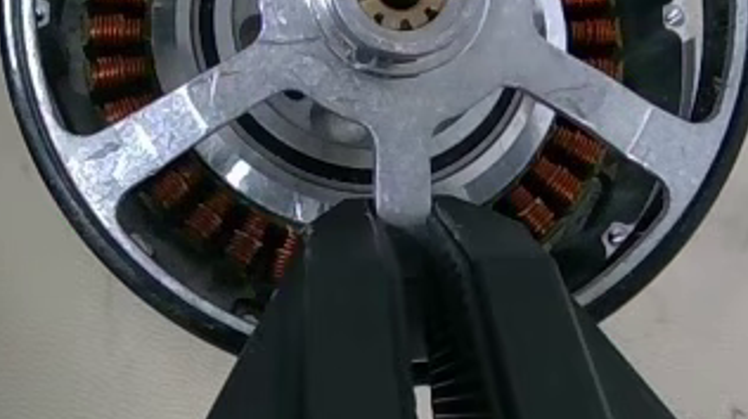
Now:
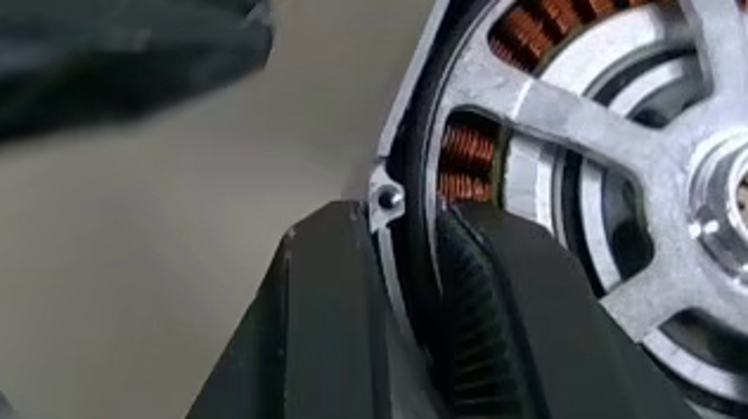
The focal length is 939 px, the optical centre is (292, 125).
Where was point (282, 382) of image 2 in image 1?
on the gripper
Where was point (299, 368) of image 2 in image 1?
on the gripper
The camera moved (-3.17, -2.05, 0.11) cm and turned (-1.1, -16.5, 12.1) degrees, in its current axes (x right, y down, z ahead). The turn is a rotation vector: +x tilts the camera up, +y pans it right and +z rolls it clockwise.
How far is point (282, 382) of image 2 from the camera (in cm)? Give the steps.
Same point in image 1: it moves with the camera, so can't triangulate
Estimated depth ≈ 6.7 cm
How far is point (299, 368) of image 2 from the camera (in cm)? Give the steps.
Same point in image 1: it moves with the camera, so can't triangulate
Estimated depth ≈ 6.7 cm
